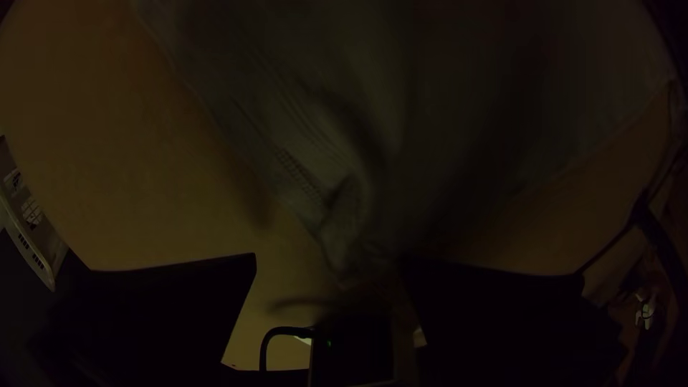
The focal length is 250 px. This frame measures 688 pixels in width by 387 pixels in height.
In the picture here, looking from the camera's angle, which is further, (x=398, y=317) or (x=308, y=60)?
(x=398, y=317)

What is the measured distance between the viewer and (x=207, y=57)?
7.2cm

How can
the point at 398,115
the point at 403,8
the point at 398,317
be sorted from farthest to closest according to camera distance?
the point at 398,317 → the point at 398,115 → the point at 403,8

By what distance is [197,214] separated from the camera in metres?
0.12

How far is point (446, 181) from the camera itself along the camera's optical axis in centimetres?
9.6

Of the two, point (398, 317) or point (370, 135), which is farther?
point (398, 317)

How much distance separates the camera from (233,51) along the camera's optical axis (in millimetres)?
71

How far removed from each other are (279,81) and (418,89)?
49 millimetres

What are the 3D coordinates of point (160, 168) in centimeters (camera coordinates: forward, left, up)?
(10.1, 8.2, 1.4)

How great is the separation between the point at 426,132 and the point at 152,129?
117 mm

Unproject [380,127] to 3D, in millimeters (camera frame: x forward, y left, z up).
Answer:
(86, -19, 25)

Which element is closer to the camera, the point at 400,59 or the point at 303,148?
the point at 400,59

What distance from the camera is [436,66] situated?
0.07 meters

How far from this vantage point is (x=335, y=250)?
0.386ft

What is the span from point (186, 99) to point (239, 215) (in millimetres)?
60

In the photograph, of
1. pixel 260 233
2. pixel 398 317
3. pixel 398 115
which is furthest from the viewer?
pixel 398 317

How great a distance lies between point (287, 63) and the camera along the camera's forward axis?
7.4cm

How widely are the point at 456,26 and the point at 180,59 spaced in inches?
3.98

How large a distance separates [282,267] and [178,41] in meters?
0.12

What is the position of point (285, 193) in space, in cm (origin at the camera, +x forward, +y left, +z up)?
(10.5, 1.8, 0.1)

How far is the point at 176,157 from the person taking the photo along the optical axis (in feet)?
0.32

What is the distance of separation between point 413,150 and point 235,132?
0.228 ft

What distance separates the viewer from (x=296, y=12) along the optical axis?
63 millimetres
